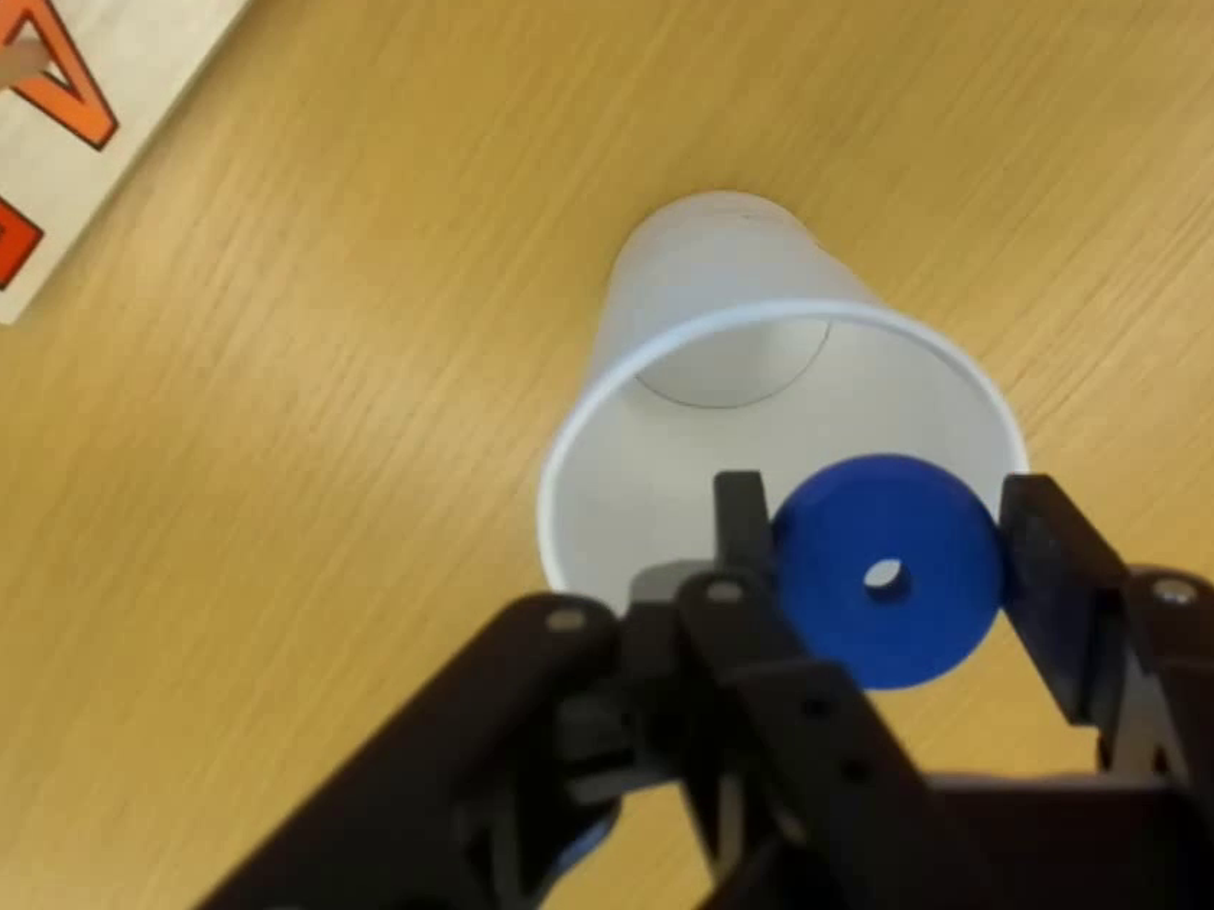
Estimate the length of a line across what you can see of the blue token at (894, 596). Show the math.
Real size ≈ 3.6 cm
Edges: (869, 456), (911, 686)
Size in the image = √((911 - 869)² + (686 - 456)²) = 234 px
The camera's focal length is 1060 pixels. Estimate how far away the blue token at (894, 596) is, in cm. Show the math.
Depth = focal length · real size / size in the image = 1060 · 3.6 / 234 = 16.3 cm
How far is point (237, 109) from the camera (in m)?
0.251
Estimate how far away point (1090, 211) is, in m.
0.285
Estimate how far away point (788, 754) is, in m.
0.090
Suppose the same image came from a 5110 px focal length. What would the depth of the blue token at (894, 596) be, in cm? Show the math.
Depth = focal length · real size / size in the image = 5110 · 3.6 / 234 = 78.6 cm
